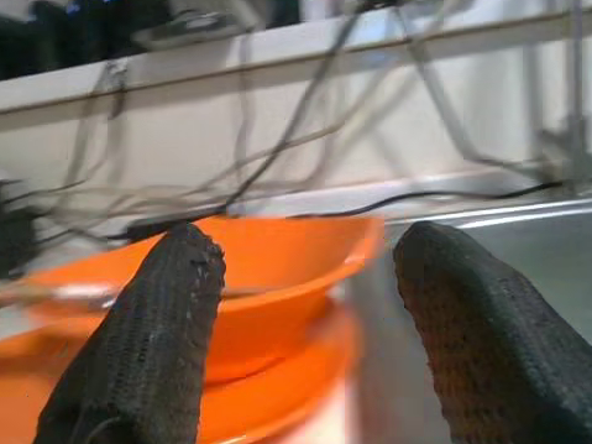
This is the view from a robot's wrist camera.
So is the spot at (x=581, y=214) further from the camera than 1000 millimetres, would you say? Return JSON.
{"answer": false}

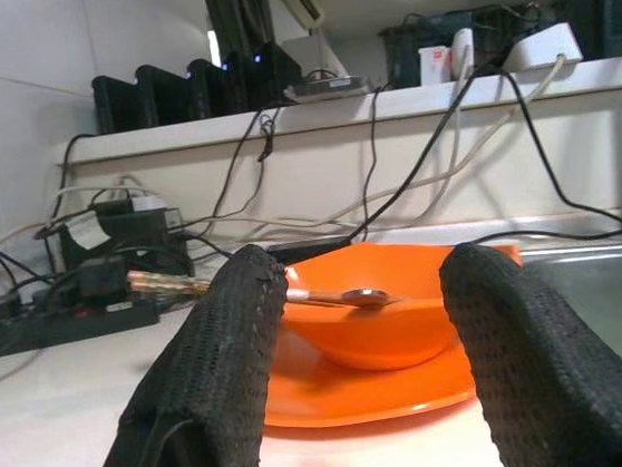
So is the spot at (x=198, y=365) further from the camera than 80 millimetres, would you say? Return JSON.
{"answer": false}

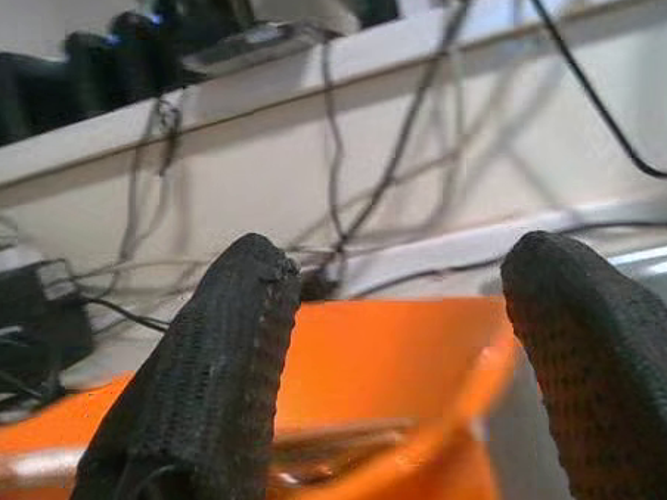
So is the spot at (x=12, y=469) further from the camera than 100 millimetres, would you say? Return JSON.
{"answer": true}

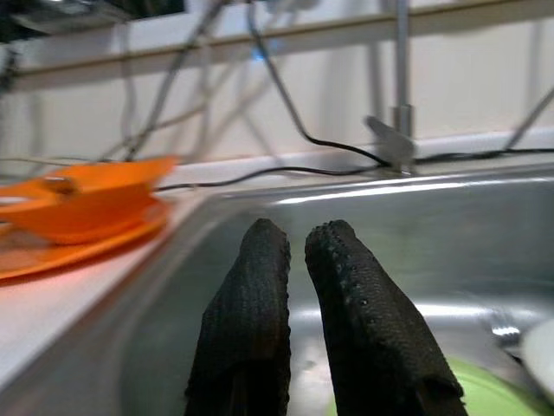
So is the spot at (x=511, y=118) further from the camera than 700 millimetres, would you say? Return JSON.
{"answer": false}

